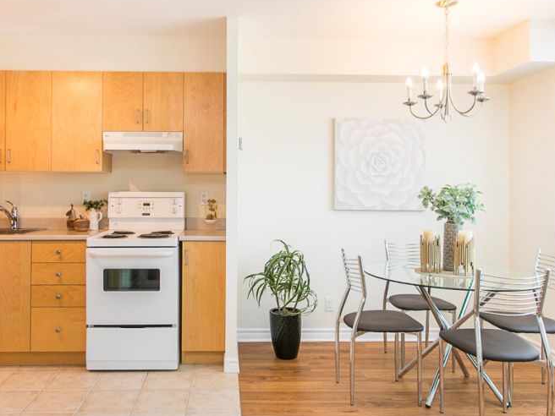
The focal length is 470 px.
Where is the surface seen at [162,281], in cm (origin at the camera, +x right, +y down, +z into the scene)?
(-82, 51, 330)

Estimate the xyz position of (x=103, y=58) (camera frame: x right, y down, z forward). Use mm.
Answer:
(-1427, -1221, 3714)

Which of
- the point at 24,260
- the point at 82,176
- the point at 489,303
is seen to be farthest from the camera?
the point at 82,176

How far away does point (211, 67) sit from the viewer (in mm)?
3843

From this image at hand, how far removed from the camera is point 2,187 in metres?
3.81

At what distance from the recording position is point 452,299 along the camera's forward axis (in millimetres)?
4270

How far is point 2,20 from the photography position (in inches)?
130

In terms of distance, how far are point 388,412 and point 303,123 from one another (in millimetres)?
2299

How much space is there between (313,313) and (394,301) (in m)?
0.83

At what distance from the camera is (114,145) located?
3605mm

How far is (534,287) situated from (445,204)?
637 millimetres

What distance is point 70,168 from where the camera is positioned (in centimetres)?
365

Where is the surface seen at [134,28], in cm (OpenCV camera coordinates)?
(-112, -141, 357)

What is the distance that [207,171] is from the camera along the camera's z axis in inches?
147

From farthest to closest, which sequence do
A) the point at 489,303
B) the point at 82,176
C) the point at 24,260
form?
the point at 82,176 > the point at 24,260 > the point at 489,303

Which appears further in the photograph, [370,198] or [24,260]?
[370,198]

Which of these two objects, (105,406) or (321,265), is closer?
(105,406)

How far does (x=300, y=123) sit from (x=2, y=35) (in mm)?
2543

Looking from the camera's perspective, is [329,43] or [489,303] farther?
[329,43]

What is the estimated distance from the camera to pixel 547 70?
3745mm

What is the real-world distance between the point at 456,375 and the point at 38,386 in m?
2.81

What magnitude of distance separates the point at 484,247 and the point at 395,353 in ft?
4.98

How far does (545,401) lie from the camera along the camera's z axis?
121 inches
